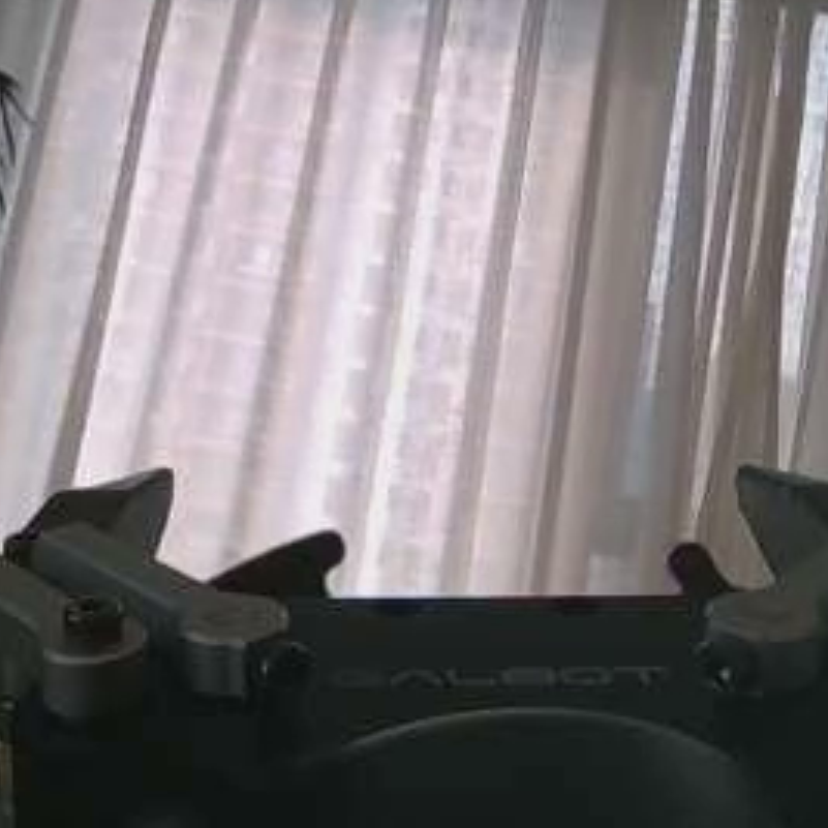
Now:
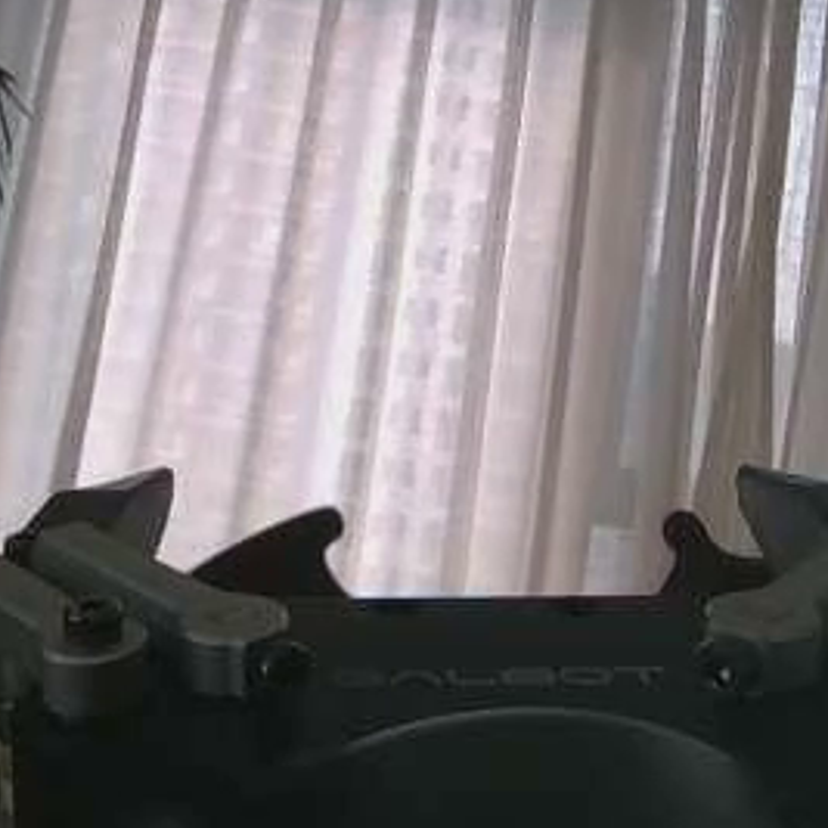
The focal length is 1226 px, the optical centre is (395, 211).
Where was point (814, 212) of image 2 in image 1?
[820, 243]
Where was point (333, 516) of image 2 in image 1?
[333, 539]
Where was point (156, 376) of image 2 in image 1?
[153, 394]
